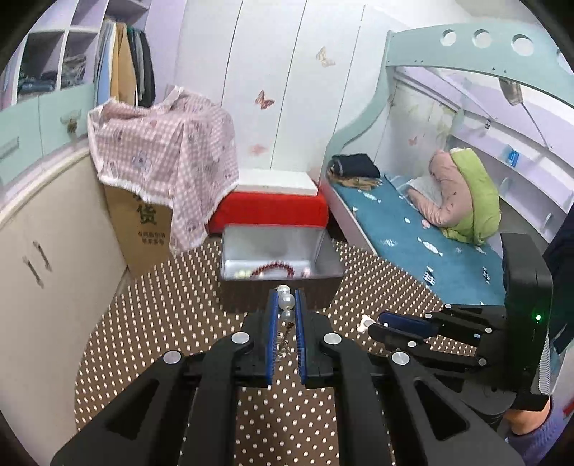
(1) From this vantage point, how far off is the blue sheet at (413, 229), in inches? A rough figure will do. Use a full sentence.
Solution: The blue sheet at (413, 229) appears at a camera distance of 45 inches.
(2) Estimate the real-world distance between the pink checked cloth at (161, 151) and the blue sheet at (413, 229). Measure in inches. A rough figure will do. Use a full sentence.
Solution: As the crow flies, the pink checked cloth at (161, 151) to the blue sheet at (413, 229) is 51 inches.
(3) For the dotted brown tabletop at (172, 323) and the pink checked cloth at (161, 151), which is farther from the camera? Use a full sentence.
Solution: Between the pink checked cloth at (161, 151) and the dotted brown tabletop at (172, 323), the one that lies farther from the camera is the pink checked cloth.
